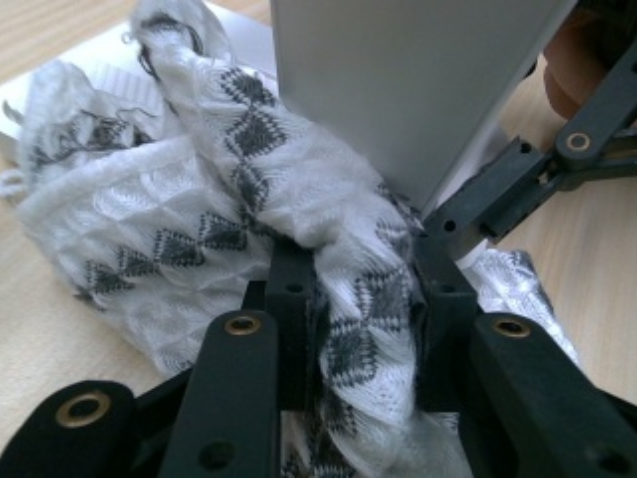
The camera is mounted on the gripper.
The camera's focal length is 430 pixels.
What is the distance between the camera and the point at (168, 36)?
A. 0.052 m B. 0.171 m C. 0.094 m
C.
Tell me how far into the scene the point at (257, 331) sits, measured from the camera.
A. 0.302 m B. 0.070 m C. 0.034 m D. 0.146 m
B.
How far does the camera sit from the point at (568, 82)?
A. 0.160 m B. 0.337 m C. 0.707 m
A.
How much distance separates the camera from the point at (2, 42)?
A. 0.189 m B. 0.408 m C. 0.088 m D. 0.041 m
A.
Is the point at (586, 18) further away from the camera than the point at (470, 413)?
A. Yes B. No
A.
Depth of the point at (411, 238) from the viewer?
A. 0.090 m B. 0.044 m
A.
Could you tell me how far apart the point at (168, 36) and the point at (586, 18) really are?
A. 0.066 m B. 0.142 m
B.
